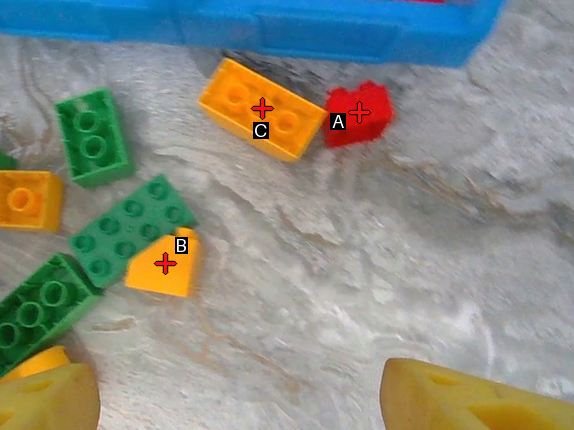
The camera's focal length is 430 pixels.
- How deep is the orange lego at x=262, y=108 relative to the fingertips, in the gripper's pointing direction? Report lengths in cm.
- Around 17.2 centimetres.
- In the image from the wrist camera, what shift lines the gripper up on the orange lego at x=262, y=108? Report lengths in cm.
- 1.4 centimetres right, 2.5 centimetres up.
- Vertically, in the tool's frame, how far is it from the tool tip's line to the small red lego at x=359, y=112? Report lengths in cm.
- 2.7 centimetres up.
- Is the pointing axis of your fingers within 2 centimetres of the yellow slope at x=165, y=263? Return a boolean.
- False
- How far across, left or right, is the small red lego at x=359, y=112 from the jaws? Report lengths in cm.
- 6.3 centimetres right.
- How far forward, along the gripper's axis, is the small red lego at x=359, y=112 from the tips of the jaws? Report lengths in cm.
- Around 15.5 centimetres.
